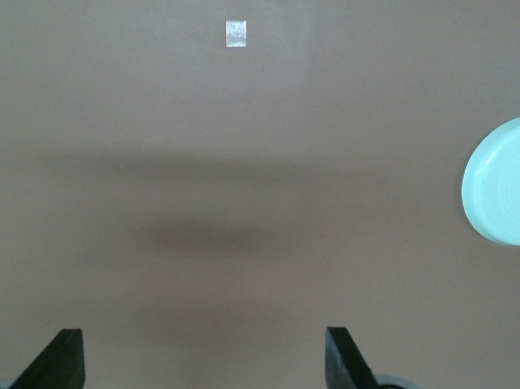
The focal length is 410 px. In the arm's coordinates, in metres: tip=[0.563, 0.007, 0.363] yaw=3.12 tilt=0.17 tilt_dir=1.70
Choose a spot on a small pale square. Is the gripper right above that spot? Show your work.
Small pale square: at (235, 28)
Where the gripper would land: (214, 156)
Error right in the picture ≈ 0.029 m
Error up in the picture ≈ 0.153 m
Picture right, in the arm's axes = (cos(yaw), sin(yaw)) = (cos(3.12), sin(3.12)) = (-1.000, 0.022)
Picture up, in the arm's axes = (-sin(yaw), cos(yaw)) = (-0.022, -1.000)
Move = error right · picture right + error up · picture up = 0.029 · (-1.000, 0.022) + 0.153 · (-0.022, -1.000) = (-0.032, -0.152) m
New position = tip + move = (0.563, 0.007) + (-0.032, -0.152) = (0.531, -0.145) m
Distance to move = √((-0.032)² + (-0.152)²) = 0.155 m
Lined up (within 0.02 m)? 0.155 ≥ 0.02, so no
